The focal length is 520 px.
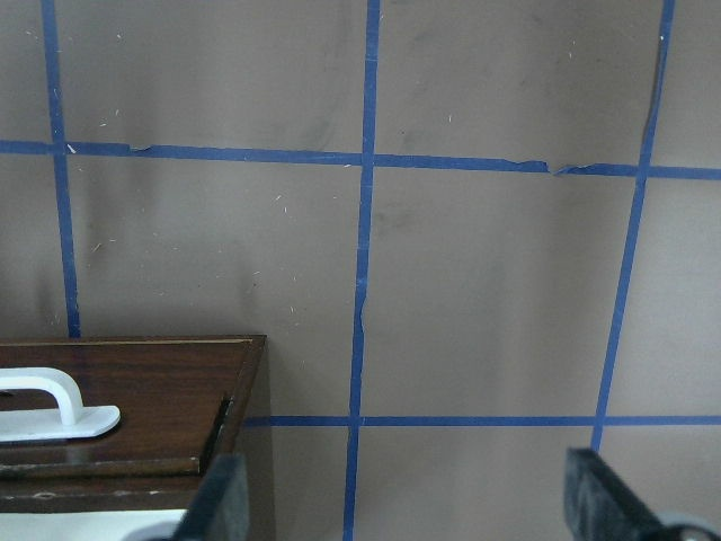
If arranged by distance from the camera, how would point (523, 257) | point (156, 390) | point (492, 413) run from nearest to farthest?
point (156, 390) → point (523, 257) → point (492, 413)

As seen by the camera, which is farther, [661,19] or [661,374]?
[661,374]

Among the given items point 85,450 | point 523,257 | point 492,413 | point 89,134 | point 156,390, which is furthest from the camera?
point 492,413

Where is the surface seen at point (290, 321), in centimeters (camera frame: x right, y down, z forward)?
(-6.3, 4.3, 45.9)

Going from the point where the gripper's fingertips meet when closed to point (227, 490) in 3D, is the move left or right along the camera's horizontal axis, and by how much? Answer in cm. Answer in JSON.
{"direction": "left", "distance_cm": 4.4}

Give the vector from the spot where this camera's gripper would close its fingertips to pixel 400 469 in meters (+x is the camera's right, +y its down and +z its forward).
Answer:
(0.025, 0.132, 0.343)

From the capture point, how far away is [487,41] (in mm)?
414

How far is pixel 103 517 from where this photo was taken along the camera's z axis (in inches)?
11.11

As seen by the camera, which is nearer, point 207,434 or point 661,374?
point 207,434

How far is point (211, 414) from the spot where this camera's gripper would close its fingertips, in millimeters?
213

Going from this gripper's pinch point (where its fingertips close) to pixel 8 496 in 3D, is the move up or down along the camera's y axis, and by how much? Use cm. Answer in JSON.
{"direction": "down", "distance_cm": 6.1}

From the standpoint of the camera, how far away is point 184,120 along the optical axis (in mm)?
412

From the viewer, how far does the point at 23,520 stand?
0.915 ft

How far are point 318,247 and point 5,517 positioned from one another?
0.899ft

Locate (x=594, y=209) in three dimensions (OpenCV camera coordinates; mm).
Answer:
(202, -55, 454)

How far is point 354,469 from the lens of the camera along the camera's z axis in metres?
0.500

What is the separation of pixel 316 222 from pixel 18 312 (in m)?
0.262

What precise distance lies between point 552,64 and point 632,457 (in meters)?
0.383

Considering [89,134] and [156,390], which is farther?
[89,134]

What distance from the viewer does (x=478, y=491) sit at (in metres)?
0.517

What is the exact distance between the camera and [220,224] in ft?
1.426

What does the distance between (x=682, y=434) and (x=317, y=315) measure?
38.3cm

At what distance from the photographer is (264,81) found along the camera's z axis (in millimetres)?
410

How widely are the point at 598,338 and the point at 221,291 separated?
345 mm

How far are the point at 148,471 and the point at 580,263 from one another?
37.9 cm

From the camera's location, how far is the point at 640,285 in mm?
475

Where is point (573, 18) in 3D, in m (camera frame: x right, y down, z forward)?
(0.169, -0.202, 0.414)
